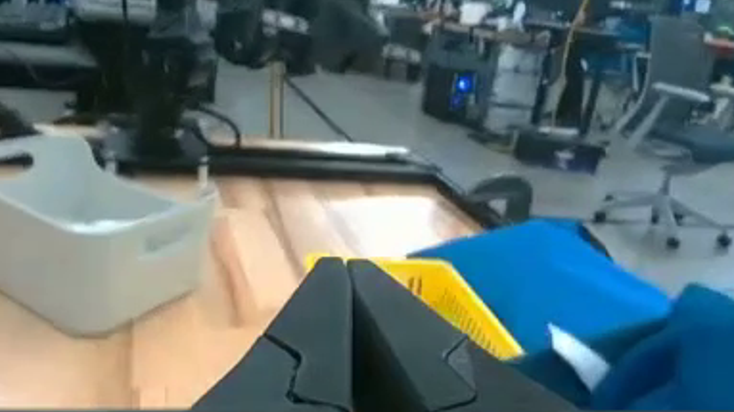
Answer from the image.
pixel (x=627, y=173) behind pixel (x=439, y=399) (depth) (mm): 4356
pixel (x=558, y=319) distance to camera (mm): 416
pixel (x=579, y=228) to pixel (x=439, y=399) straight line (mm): 519
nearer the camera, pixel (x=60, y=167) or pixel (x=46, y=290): pixel (x=46, y=290)
